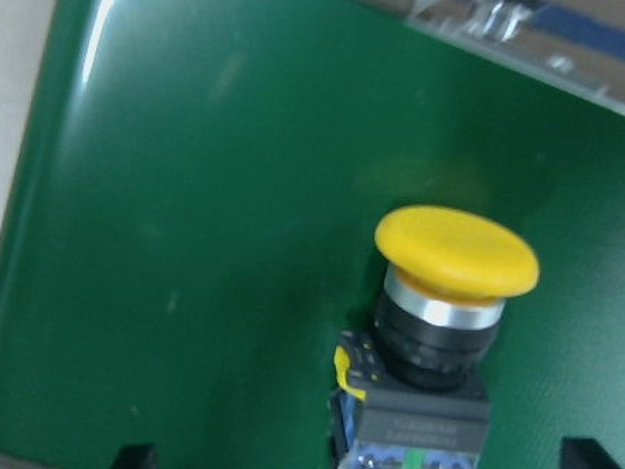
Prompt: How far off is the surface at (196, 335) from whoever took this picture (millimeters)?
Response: Roughly 192 mm

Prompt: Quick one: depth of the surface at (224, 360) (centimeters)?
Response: Roughly 19.6 cm

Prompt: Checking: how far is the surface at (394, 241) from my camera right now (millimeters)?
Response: Roughly 184 mm

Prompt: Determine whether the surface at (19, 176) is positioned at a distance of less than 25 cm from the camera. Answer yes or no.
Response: Yes

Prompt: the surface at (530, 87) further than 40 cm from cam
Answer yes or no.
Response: No

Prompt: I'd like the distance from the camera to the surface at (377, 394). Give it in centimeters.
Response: Roughly 19.5 cm

